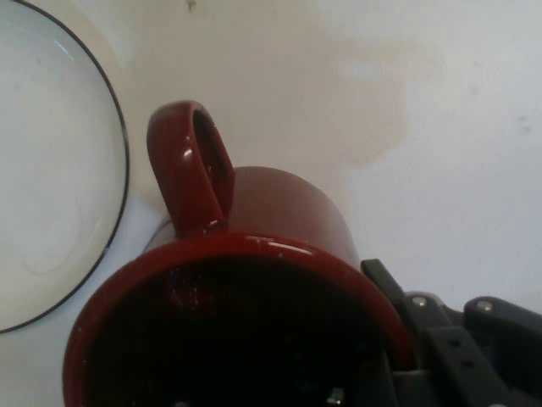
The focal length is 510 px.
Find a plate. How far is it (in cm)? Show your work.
Position in the image: (51, 170)
Edge pixels: (65, 26), (65, 301)
Span in pixels = 301 − 26 = 275 px
Physical span ≈ 15.5 cm
Depth = focal length × physical span / span in pixels = 510 × 15.5 / 275 = 28.7 cm
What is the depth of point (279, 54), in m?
0.289
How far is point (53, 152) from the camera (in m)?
0.296
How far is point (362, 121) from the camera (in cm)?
28.7
